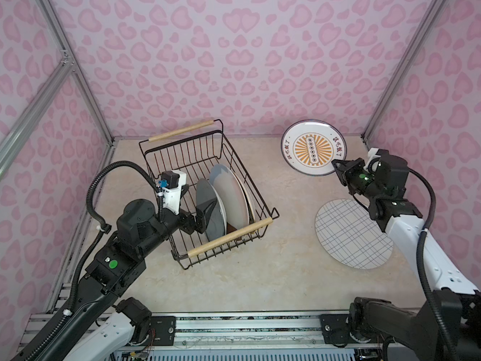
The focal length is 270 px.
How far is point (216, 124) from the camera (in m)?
1.016
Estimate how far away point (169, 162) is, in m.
1.057
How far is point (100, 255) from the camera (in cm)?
50.3
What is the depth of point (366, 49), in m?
0.959
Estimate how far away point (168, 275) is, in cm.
84.8
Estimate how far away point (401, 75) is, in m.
0.998
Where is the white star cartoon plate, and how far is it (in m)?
(250, 210), 0.784 m
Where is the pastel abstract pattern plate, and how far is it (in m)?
(231, 190), 0.814 m
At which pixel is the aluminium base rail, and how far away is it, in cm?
(262, 330), 75.6 cm
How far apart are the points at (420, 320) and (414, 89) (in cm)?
82.2
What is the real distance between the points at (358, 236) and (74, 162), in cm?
105.1
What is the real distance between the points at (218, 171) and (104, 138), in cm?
65.3
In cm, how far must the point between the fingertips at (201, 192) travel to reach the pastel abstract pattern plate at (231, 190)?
15.7
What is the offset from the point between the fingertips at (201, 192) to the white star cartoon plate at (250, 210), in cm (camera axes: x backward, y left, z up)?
-10.5, -13.4, -6.4
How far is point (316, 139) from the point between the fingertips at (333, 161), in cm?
9.0
